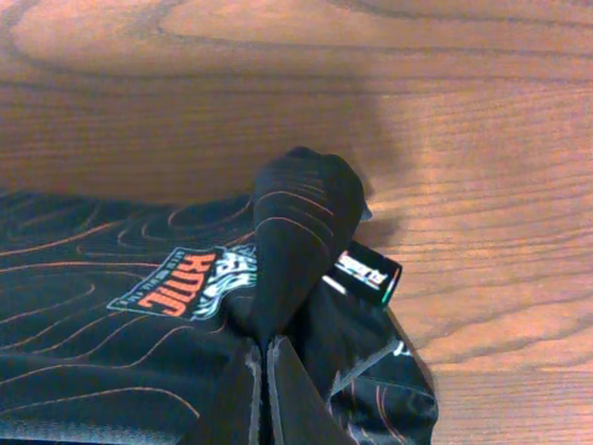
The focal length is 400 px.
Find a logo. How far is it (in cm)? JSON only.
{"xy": [198, 276], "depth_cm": 27.5}
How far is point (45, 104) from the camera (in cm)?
28.4
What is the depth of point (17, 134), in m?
0.29
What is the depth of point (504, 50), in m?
0.25
